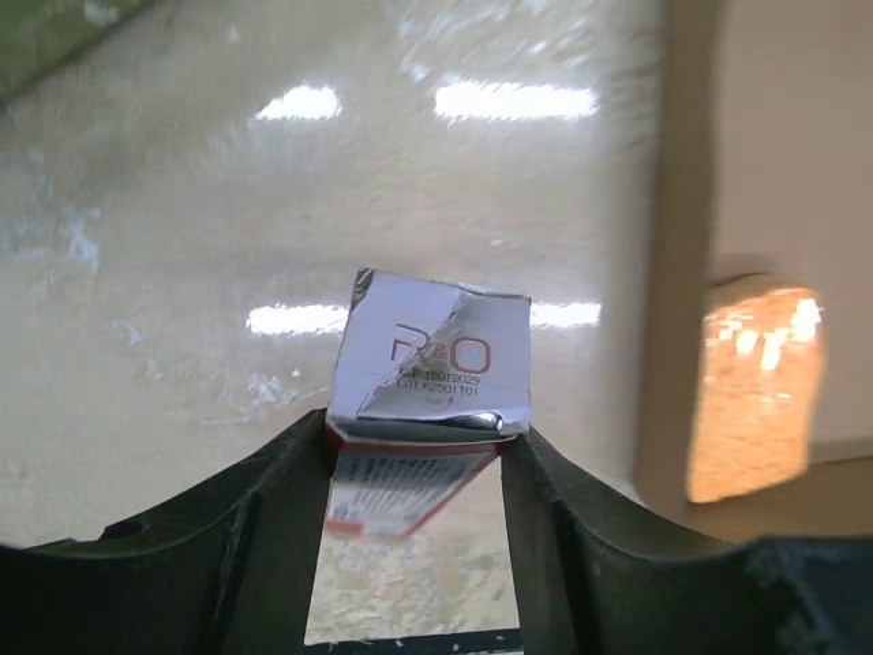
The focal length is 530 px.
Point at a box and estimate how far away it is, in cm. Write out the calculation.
Location: (431, 381)
Endpoints: (331, 397), (526, 429)
Apparent size = sqrt((526 - 331)^2 + (429 - 397)^2) = 198 px
Physical size ≈ 4.4 cm
Distance = focal length * physical size / apparent size = 530 * 4.4 / 198 = 11.8 cm
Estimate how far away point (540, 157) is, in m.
0.249
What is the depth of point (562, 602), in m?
0.068
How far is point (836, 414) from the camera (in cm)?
30.6
